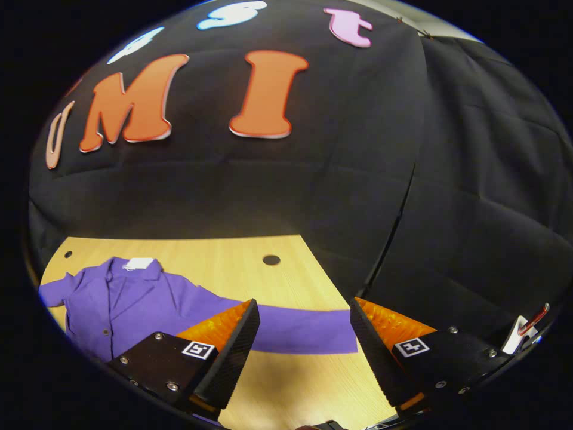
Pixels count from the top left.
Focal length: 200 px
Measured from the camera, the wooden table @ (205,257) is 21.7 in away.
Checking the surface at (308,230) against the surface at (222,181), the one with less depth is the surface at (222,181).
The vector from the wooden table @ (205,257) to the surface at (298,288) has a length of 12.0 in.
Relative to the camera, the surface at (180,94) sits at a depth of 13.0 in.
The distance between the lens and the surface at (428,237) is 20.7 in.
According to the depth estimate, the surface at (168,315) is 12.0 in from the camera.
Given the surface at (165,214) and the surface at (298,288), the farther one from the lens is the surface at (165,214).
